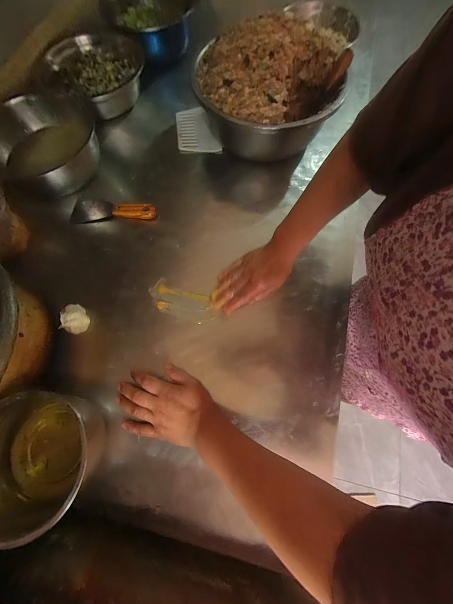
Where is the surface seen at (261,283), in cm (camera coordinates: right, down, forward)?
(6.3, -3.4, 40.2)

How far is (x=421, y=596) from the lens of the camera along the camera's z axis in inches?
5.23

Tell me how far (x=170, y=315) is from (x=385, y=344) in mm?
330

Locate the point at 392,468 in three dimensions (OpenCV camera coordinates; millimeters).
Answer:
(755, 755, 1007)

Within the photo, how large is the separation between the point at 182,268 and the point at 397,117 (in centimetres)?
38.2

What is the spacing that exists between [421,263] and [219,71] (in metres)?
0.503

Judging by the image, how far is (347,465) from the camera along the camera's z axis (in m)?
1.038

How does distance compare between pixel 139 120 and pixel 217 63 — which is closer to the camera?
pixel 217 63

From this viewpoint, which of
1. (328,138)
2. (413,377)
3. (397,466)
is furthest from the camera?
(397,466)

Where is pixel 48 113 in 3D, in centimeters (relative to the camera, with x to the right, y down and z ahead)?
(-40.4, -42.8, 50.3)

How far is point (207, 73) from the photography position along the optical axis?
0.437 metres

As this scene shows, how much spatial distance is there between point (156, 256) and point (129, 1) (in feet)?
2.677

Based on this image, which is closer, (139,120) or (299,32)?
(299,32)

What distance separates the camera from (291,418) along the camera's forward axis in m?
0.368

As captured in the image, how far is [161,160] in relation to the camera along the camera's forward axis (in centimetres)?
53.6

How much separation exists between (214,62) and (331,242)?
41.6cm

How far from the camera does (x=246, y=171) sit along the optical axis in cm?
52.7

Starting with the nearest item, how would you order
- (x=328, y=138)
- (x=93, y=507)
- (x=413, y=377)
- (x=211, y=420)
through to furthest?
(x=413, y=377), (x=211, y=420), (x=93, y=507), (x=328, y=138)

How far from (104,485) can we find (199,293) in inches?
14.98

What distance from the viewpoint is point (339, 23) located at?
0.634 metres

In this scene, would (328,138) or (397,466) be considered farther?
(397,466)

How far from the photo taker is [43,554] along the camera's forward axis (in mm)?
285

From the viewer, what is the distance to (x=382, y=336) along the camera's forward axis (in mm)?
224
